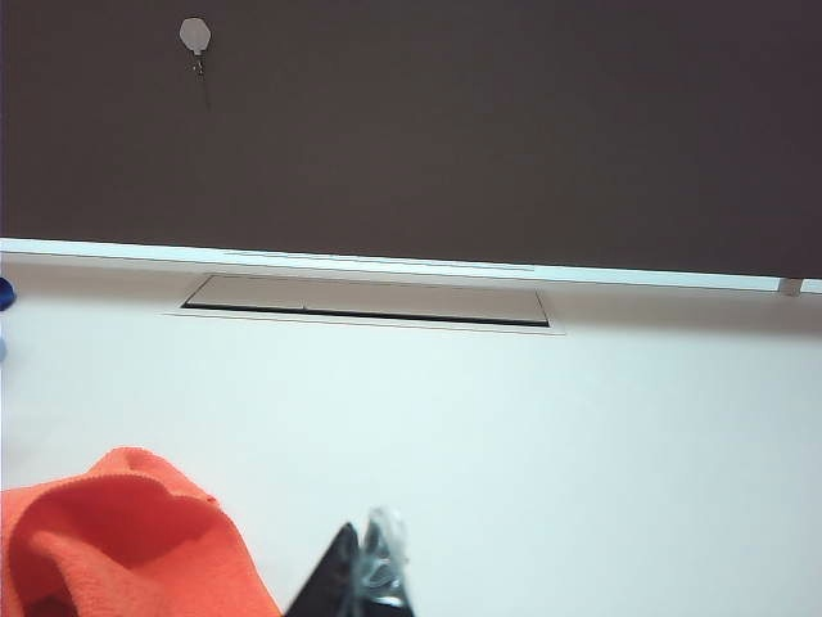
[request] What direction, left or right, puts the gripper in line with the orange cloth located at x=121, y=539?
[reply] left
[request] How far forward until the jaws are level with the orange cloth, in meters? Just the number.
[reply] 0.112
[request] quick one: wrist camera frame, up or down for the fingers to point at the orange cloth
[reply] down
